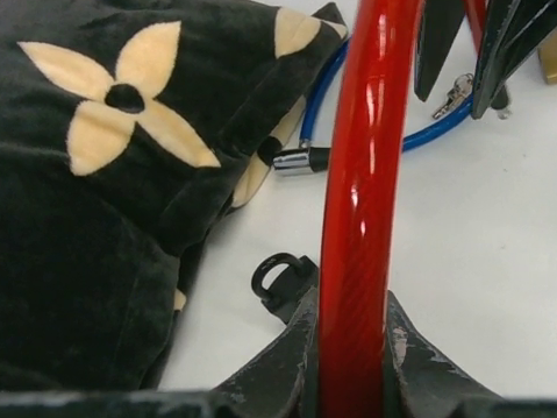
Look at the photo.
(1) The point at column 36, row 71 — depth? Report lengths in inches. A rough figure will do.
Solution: The point at column 36, row 71 sits about 17 in away.
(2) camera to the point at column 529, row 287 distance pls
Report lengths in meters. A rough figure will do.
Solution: I'd say 0.35 m.
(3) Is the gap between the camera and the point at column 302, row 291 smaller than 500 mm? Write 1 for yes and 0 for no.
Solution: 1
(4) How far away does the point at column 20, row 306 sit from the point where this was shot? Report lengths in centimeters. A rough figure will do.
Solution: It's roughly 39 cm from the lens.
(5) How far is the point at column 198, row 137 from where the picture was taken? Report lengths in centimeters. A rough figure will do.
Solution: The depth is 46 cm.
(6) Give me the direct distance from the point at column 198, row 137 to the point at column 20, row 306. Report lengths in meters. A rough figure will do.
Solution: approx 0.19 m
